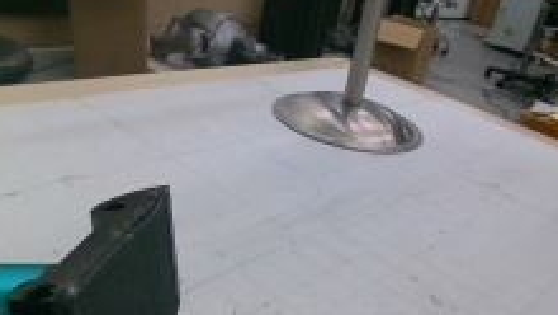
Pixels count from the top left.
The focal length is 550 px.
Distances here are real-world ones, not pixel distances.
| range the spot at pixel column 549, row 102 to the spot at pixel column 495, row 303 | 3059 mm. |
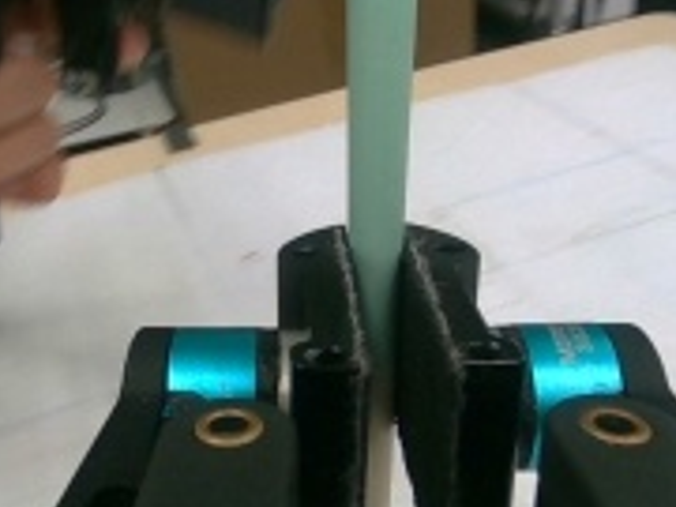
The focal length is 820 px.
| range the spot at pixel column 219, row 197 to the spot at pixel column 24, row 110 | 218 mm. |
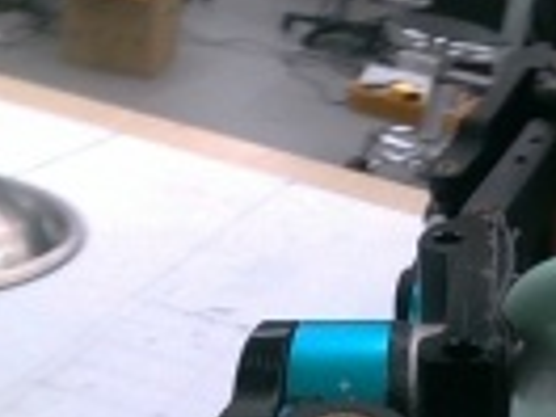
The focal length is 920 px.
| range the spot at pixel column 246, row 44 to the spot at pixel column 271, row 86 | 552 mm. |
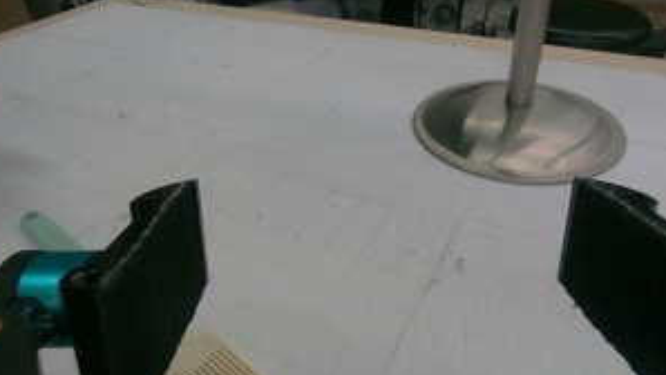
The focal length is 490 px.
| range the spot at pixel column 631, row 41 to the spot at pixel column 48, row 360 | 1205 mm. |
